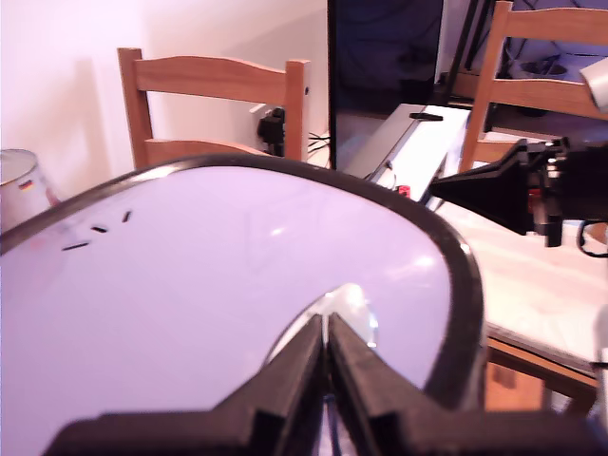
Is the spot at column 386, row 424 or is the spot at column 402, row 390 the farther one from the camera? Answer in JSON. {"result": "spot at column 402, row 390"}
Estimate the camera's range to the spot at column 151, row 424. Use mm. Answer in JSON. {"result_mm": 57}
what depth is the spot at column 395, row 387 at
Use mm. Answer in JSON. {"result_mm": 86}
